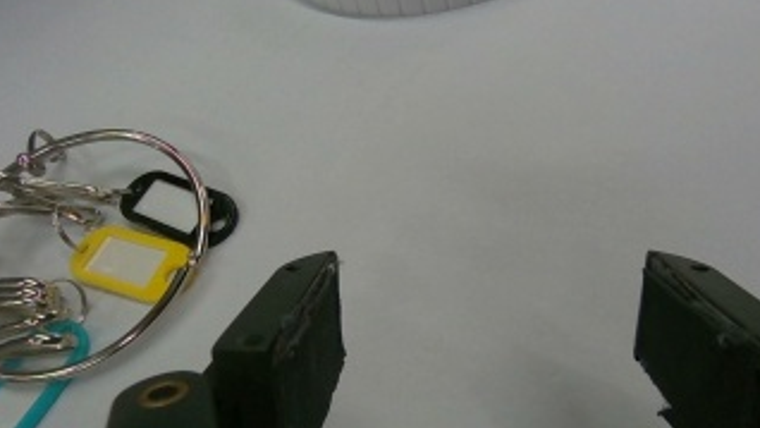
(1) Could you tell me the width of the yellow tag near (130, 261)? Use centimetres. Tell me briefly.
Solution: 2.3 centimetres
(2) the yellow tag near (130, 261) or the teal tag near (1, 426) nearer to camera
Answer in a sentence.
Solution: Pretty sure it's the teal tag.
(3) Please determine how far apart the yellow tag near (130, 261) and the teal tag near (1, 426) are. Use centimetres. Tell me briefly.
Solution: About 5.8 centimetres apart.
(4) Range to the black tag near (180, 209)? Use centimetres. Answer in a sentence.
Solution: Its depth is about 18.1 centimetres.
